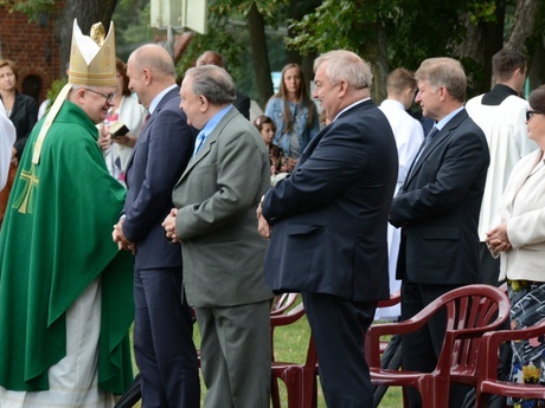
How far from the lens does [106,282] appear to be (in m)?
15.1

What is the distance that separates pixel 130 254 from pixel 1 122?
2914 millimetres

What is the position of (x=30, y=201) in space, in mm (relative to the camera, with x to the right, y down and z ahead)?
(-1424, -14, 14954)

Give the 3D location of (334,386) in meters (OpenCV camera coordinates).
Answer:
(0.30, 0.87, 12.09)

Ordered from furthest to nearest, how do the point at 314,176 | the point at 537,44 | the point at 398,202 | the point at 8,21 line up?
the point at 8,21 → the point at 537,44 → the point at 398,202 → the point at 314,176

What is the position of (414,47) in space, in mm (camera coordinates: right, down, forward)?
(1792, -1979, 32182)

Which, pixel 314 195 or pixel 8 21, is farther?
pixel 8 21

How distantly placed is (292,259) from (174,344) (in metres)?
2.04

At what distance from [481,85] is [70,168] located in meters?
17.8

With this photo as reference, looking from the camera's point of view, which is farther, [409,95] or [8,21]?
[8,21]

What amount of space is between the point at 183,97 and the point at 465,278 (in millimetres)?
1869

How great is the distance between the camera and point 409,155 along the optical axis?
20996mm

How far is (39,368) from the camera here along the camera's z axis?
14.7 meters

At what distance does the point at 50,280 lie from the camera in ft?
48.6

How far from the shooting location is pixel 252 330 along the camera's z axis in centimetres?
1316

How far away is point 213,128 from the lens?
13415 millimetres

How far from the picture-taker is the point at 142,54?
1447 cm

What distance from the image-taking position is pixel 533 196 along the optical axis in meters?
13.1

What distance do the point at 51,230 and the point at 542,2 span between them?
16589 millimetres

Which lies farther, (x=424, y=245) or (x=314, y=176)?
(x=424, y=245)

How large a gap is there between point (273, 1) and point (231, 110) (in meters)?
21.2

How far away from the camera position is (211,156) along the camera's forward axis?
1326cm

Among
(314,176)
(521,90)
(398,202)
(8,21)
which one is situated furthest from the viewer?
(8,21)
